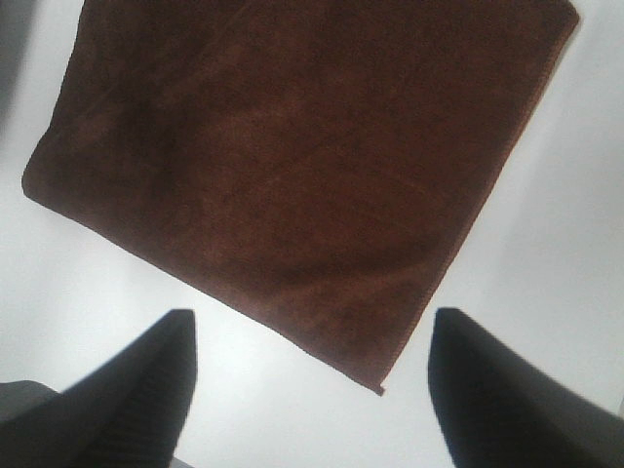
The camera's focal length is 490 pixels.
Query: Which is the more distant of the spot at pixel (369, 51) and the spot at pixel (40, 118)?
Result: The spot at pixel (40, 118).
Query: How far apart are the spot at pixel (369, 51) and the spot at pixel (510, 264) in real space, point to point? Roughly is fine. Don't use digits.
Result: Seventeen centimetres.
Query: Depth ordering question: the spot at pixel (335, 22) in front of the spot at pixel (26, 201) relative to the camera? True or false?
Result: True.
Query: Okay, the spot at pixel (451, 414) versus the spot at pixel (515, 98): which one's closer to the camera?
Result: The spot at pixel (451, 414).
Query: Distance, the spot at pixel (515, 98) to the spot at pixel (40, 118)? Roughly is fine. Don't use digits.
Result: Thirty-seven centimetres.
